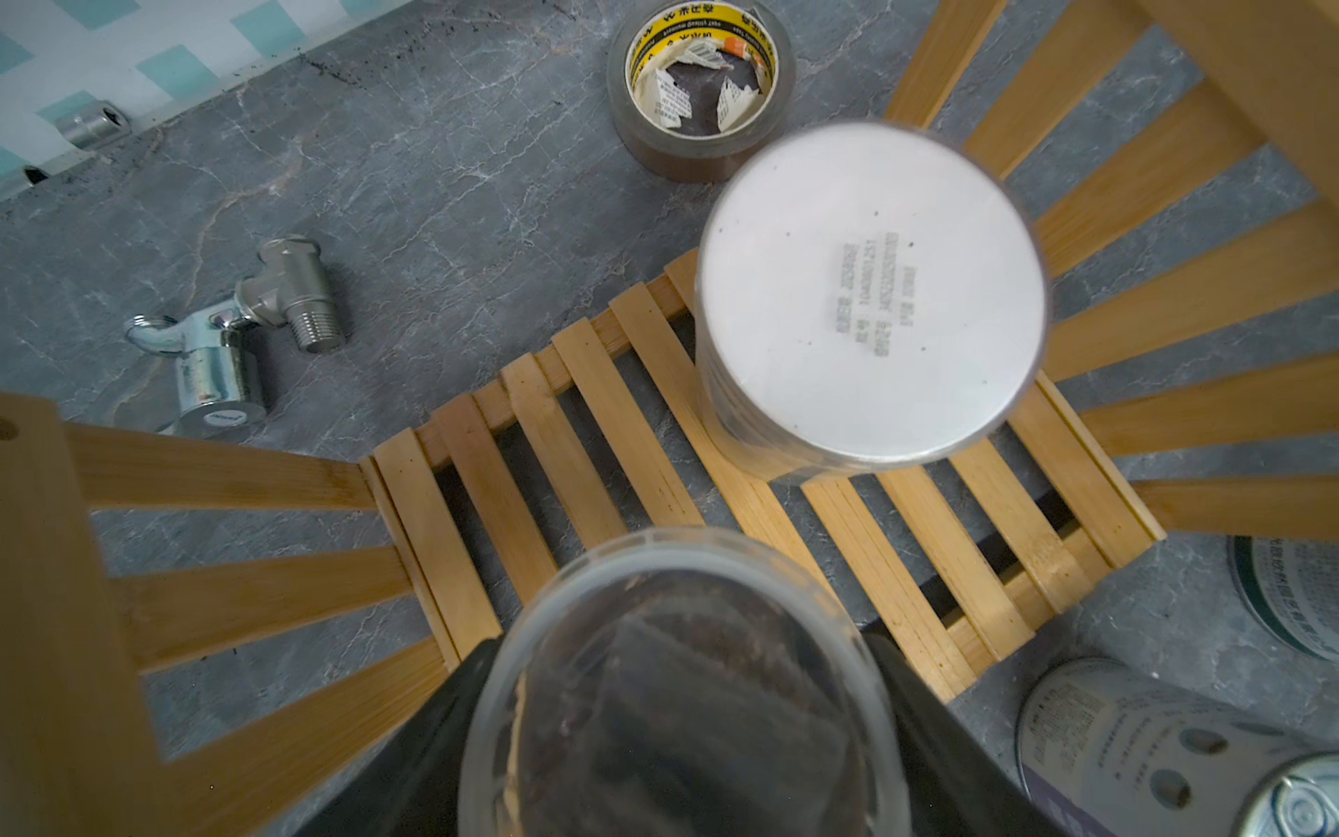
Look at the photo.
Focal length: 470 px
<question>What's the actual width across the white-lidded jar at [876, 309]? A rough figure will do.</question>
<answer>approx. 9 cm</answer>
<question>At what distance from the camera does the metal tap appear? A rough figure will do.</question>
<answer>approx. 22 cm</answer>
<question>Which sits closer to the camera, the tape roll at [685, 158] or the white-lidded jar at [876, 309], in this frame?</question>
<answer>the white-lidded jar</answer>
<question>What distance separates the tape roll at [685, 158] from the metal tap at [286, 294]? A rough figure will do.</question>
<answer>approx. 20 cm</answer>
